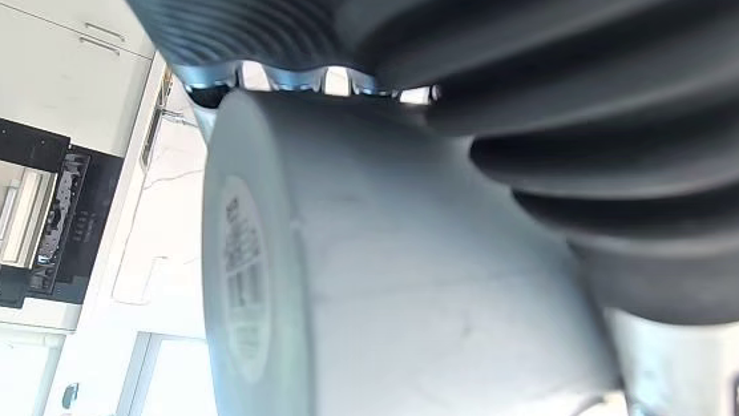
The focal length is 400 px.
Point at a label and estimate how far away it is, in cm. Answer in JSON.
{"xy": [246, 298], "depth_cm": 8.2}
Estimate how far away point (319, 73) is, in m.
0.089
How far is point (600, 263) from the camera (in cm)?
6.9
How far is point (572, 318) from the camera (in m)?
0.071
